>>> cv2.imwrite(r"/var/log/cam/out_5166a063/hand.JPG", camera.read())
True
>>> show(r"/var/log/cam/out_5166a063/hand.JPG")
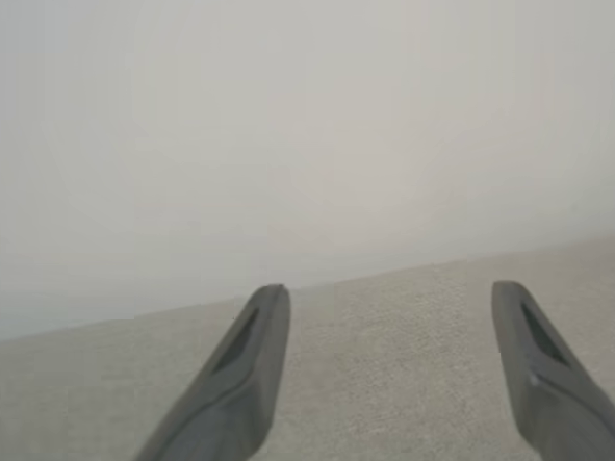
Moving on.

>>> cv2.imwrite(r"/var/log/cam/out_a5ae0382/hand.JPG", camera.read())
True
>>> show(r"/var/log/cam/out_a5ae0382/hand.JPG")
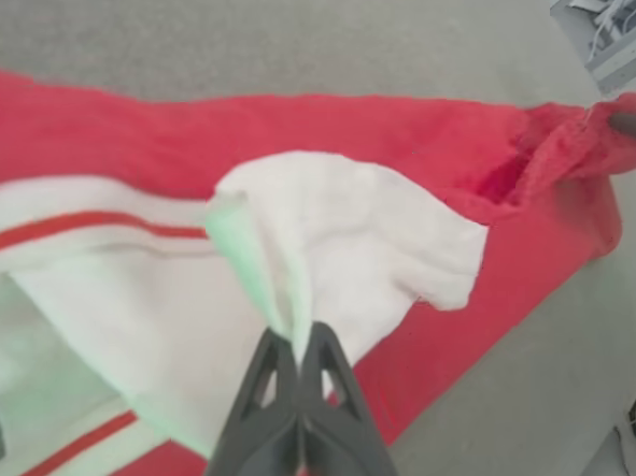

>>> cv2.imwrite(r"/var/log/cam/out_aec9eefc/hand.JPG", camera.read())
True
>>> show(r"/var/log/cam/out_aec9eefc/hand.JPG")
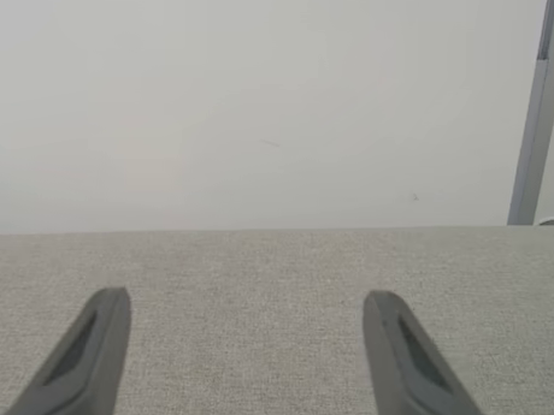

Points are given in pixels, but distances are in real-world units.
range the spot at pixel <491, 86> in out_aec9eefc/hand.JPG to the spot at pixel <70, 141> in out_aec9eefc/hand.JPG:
42.4 cm.
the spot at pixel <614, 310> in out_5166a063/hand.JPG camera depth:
31.9 cm.
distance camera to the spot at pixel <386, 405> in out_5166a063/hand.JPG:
26.4 cm.
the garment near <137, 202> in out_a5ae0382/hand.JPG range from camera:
16.9 cm.
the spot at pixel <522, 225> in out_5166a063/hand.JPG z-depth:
60.3 cm.
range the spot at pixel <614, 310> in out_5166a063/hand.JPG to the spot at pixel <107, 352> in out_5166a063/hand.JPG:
32.3 cm.
